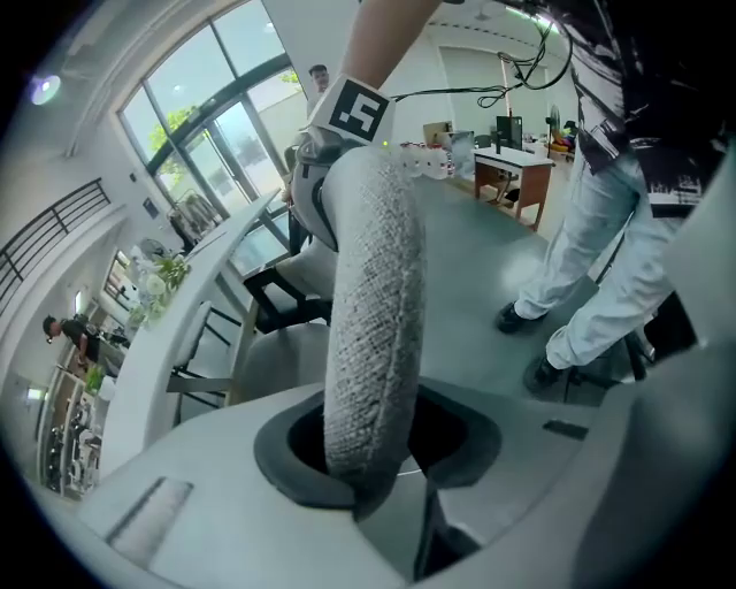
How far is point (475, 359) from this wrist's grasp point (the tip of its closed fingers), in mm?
827

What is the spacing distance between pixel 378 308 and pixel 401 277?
22 mm

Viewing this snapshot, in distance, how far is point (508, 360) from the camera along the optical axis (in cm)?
65.7

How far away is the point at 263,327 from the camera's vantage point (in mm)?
672

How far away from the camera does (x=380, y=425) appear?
9.2 centimetres

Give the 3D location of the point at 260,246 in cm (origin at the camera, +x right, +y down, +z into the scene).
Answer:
(-194.0, -81.4, 271.2)

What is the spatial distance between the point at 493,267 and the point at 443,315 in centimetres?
51.9

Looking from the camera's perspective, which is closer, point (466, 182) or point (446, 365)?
point (446, 365)

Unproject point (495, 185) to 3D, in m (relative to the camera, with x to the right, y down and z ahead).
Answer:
(1.297, -1.120, 1.415)

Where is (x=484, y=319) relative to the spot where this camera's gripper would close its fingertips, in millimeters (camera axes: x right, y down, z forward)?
(599, 87, 715)

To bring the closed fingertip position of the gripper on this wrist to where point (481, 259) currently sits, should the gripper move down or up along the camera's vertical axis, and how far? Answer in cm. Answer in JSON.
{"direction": "up", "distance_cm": 28.7}

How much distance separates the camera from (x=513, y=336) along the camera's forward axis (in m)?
0.712

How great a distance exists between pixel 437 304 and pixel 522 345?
1.653 feet

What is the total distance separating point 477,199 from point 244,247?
13.271ft

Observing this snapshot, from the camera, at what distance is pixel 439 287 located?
105.0 cm

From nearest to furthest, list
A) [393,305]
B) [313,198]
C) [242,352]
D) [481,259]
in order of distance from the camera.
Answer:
[393,305] → [313,198] → [242,352] → [481,259]

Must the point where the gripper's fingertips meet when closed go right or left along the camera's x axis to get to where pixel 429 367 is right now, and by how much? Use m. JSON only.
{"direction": "right", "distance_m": 0.276}

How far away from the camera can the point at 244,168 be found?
8.586 ft

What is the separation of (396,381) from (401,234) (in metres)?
0.088

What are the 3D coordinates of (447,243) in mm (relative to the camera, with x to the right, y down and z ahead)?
(614, -395, 1289)

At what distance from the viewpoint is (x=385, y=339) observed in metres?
0.097

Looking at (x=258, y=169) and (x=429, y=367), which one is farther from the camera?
(x=258, y=169)

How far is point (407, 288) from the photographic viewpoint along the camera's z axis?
9.7 centimetres

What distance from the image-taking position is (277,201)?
3327 millimetres

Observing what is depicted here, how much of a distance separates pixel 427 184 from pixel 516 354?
246.9 cm

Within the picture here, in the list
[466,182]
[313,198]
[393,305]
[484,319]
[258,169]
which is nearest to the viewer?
[393,305]

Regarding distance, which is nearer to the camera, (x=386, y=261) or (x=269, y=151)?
(x=386, y=261)
